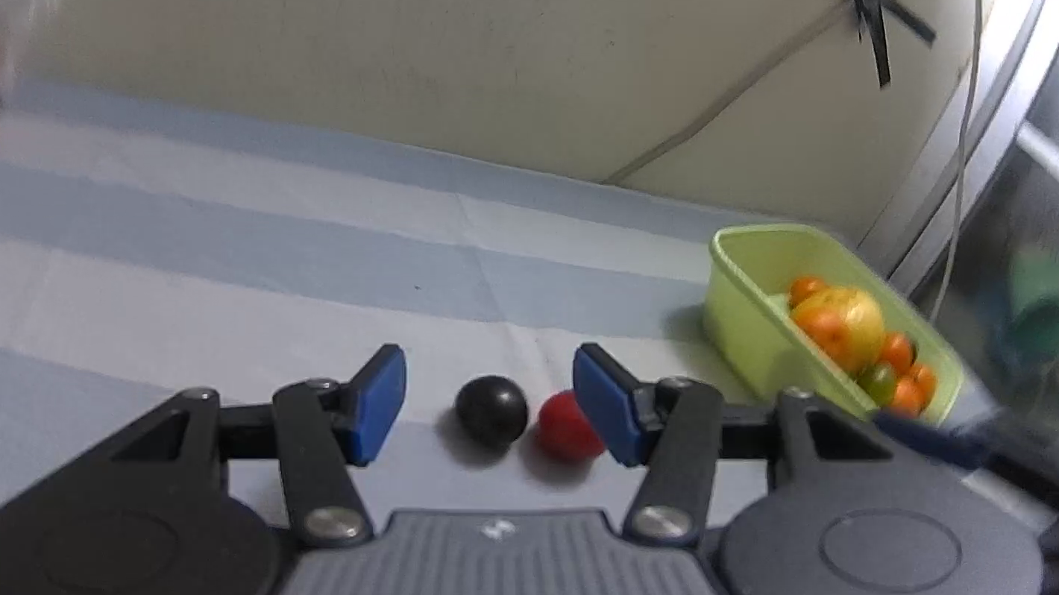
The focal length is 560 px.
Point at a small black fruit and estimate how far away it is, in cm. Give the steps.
Pixel: (492, 407)
Opposite edges: (467, 437), (517, 384)
Size in pixels = √((517 − 467)² + (437 − 384)²) = 73 px
True size ≈ 2.7 cm
Distance = focal length × true size ÷ size in pixels = 560 × 2.7 ÷ 73 = 20.7 cm
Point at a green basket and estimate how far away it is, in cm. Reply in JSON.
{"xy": [745, 282], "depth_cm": 26.3}
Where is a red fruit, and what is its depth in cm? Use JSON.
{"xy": [567, 426], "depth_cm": 19.3}
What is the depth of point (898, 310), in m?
0.320
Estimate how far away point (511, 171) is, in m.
0.411
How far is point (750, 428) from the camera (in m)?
0.086
